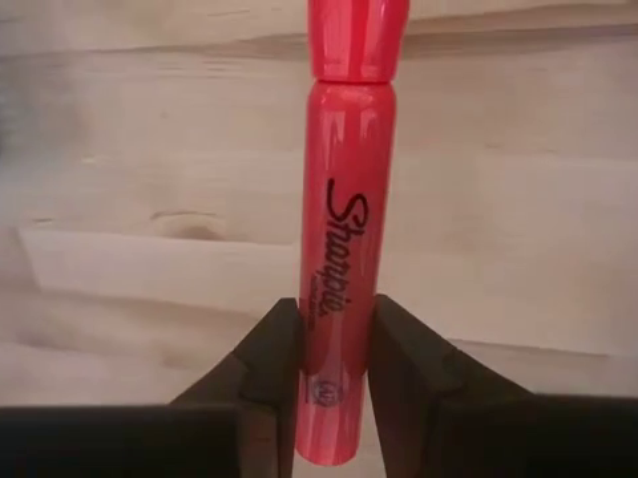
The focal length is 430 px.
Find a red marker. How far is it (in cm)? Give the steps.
Position in the image: (348, 226)
Endpoints: (301, 231), (381, 233)
Apparent span = √((381 − 301)² + (233 − 231)²) = 80 px
True span ≈ 1.6 cm
Depth = focal length × true span / apparent span = 430 × 1.6 / 80 = 8.6 cm
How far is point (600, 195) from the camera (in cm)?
17.2
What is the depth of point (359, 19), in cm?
7.1
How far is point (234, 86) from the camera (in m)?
0.187
